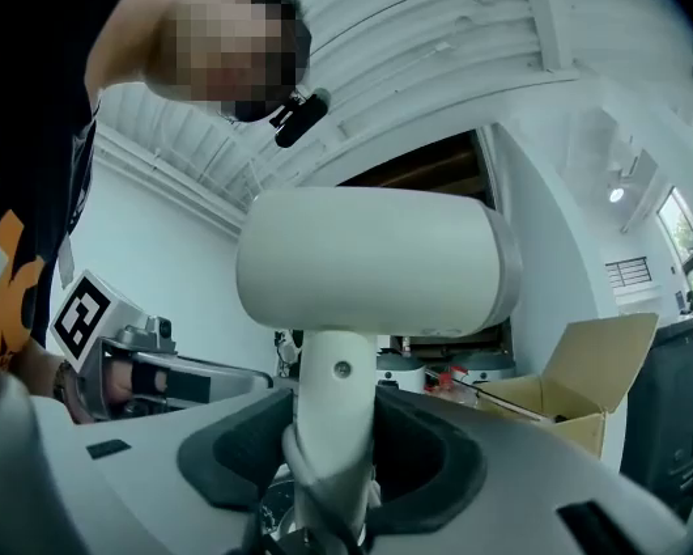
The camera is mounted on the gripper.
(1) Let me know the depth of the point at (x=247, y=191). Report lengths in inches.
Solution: Estimated at 80.9in.
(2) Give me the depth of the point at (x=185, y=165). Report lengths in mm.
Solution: The camera is 1647mm from the point at (x=185, y=165).
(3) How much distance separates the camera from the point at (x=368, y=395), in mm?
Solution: The camera is 78mm from the point at (x=368, y=395).
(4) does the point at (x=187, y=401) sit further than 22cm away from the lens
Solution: no
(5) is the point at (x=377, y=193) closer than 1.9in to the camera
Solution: no
